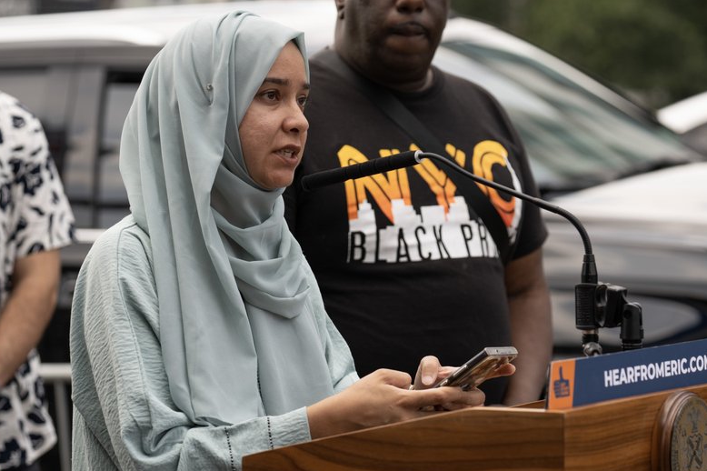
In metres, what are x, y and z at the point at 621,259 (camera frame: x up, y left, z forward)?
(-0.08, -0.91, 11.09)

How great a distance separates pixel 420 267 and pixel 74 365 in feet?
5.87

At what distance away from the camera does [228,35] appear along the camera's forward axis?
5.67m

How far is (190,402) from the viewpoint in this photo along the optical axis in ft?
17.7

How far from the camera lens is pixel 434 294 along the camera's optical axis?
7433mm

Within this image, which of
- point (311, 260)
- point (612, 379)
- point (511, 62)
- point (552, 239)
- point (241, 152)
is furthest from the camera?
point (511, 62)

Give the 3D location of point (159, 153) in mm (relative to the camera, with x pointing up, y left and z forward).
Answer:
(145, 342, 5738)

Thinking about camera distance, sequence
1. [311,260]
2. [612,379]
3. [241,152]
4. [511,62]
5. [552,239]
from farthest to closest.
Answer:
[511,62] > [552,239] > [311,260] > [241,152] > [612,379]

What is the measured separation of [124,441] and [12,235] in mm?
3532

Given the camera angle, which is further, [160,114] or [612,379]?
[160,114]

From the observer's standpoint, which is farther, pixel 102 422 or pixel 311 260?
pixel 311 260

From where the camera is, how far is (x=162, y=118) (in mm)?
5667

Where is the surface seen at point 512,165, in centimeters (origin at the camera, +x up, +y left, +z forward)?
(17, -40, 807)

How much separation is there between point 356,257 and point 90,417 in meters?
1.76

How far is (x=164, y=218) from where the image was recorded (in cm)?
561

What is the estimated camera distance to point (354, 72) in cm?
780

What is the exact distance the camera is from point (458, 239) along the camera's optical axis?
25.0 ft

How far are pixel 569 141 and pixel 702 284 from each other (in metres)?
1.96

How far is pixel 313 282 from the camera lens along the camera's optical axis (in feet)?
20.3

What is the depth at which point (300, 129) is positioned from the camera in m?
5.69

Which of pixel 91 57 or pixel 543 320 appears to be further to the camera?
pixel 91 57

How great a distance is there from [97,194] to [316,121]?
4212mm

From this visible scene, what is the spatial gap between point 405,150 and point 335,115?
0.61ft
